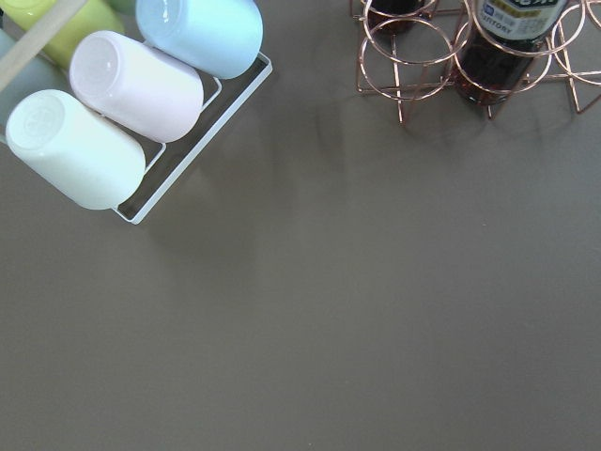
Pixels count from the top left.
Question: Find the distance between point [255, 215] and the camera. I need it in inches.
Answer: I'd estimate 17.6 in.

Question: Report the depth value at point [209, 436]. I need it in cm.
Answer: Somewhere near 40.8 cm.

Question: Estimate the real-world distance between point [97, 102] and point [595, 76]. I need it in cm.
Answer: Looks like 47.7 cm.

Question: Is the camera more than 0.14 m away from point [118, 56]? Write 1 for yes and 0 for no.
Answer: 1

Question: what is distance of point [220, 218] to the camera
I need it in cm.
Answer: Around 45.0 cm.

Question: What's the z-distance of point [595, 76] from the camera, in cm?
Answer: Close to 44.9 cm.

